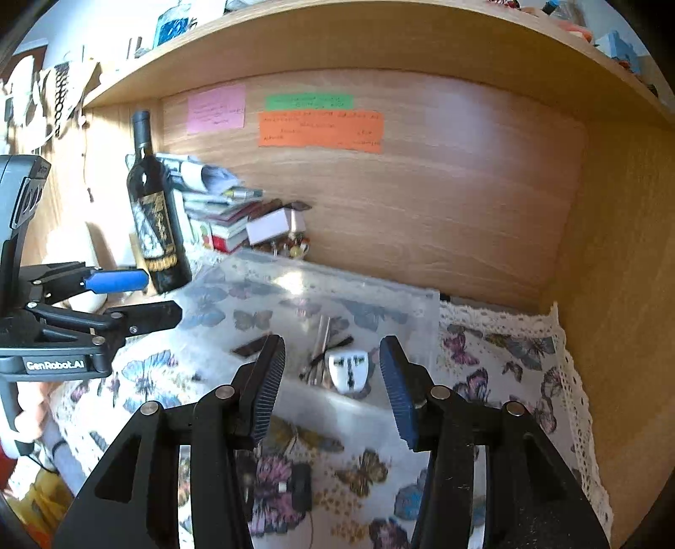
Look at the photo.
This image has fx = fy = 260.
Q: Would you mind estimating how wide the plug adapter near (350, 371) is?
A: 0.038 metres
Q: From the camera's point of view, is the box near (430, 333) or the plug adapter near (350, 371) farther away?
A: the box
